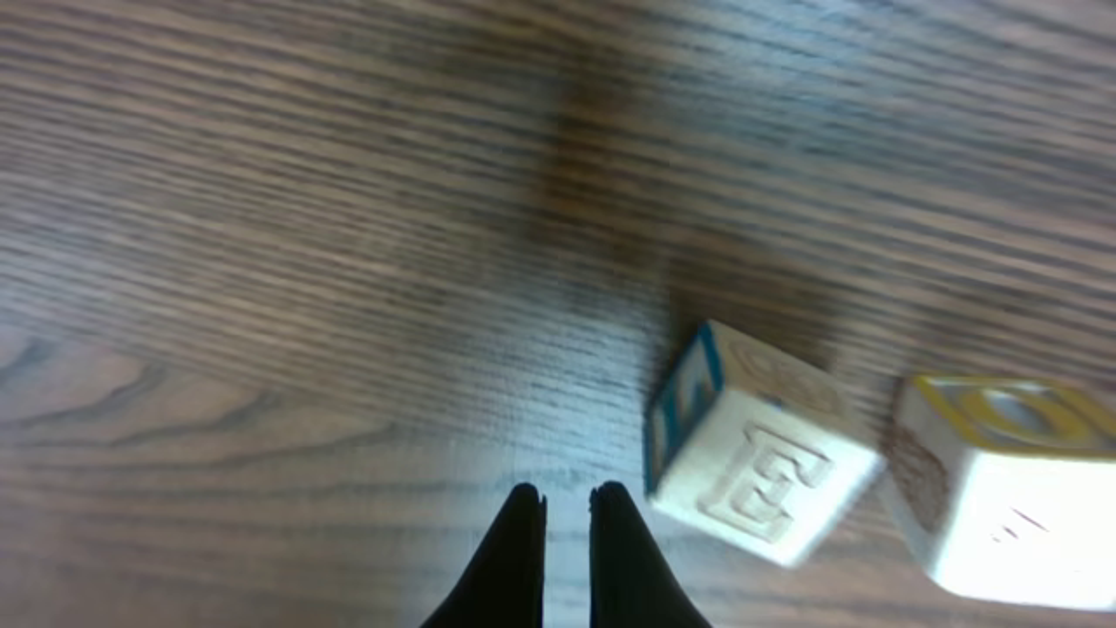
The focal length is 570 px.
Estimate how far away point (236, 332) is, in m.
0.14
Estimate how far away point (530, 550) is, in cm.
7.3
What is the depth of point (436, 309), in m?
0.13
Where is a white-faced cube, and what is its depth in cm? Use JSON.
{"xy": [764, 459], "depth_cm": 9.6}
